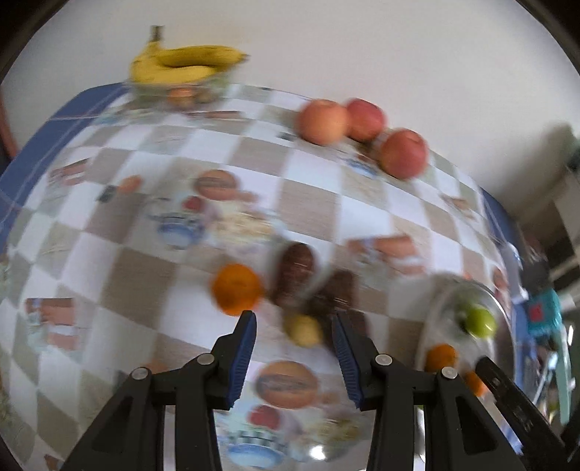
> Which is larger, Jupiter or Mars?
Jupiter is larger.
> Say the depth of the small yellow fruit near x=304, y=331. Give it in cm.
15.3 cm.
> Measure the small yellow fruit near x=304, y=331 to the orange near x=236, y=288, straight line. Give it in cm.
5.8 cm.
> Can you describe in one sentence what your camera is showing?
A black gripper reaches over a table with a patterned cloth, where various fruits lie loose and in bowls.
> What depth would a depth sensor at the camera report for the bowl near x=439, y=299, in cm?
18.0 cm.
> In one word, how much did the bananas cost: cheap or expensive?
Unknown
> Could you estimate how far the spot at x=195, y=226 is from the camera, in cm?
19.9 cm.
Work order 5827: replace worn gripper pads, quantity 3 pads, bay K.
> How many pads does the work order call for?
The work order calls for 3 pads.
